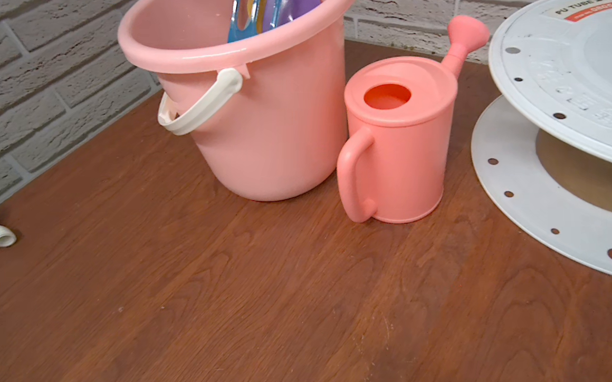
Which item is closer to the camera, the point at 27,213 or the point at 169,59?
the point at 169,59

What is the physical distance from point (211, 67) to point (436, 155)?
0.648ft

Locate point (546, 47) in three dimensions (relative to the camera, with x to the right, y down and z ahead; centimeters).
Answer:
(22.4, -12.2, 33.0)

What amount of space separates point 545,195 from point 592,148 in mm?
109

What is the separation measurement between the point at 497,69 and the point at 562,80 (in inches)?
2.09

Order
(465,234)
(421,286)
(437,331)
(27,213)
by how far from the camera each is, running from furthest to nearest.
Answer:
1. (27,213)
2. (465,234)
3. (421,286)
4. (437,331)

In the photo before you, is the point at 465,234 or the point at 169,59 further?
the point at 465,234

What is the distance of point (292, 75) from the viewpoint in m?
0.32

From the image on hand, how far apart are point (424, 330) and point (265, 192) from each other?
8.45 inches

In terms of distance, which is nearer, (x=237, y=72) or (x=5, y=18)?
(x=237, y=72)

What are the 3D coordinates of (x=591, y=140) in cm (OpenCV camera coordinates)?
(20.4, -3.3, 24.6)

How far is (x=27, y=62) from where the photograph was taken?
0.59 metres

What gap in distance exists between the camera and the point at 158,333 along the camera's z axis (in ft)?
1.08

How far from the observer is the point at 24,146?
0.62 metres

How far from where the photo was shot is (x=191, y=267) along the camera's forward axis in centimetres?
37.6

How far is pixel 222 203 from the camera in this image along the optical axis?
1.426ft

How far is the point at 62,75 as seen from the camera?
63.2cm

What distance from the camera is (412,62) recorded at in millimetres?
326

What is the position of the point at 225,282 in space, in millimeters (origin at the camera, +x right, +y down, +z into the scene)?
(-80, 87, 354)

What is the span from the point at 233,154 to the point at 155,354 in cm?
18.9

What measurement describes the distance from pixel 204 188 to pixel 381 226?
0.23 m

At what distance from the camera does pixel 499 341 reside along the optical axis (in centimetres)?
25.9

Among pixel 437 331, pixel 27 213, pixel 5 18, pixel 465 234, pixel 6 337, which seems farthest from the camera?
pixel 5 18
